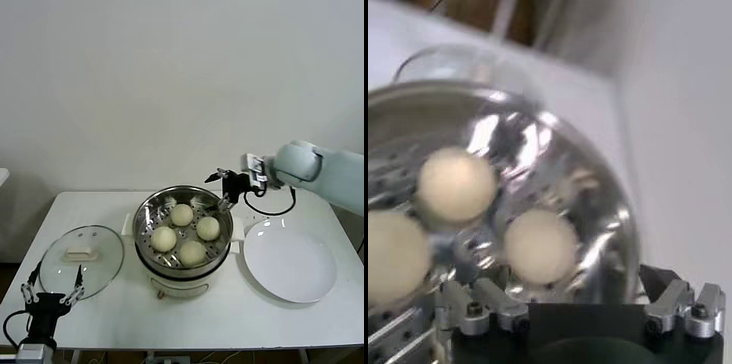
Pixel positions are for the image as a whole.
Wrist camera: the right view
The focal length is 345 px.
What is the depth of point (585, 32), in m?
1.190
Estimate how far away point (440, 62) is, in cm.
66.0
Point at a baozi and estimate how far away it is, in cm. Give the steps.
Location: (456, 183)
Edges: (421, 171), (491, 203)
Span in pixels = sqrt((491 - 421)**2 + (203 - 171)**2) = 77 px
Actual span ~ 7.4 cm
Depth = focal length * actual span / span in pixels = 345 * 7.4 / 77 = 33.2 cm
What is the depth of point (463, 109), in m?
0.372
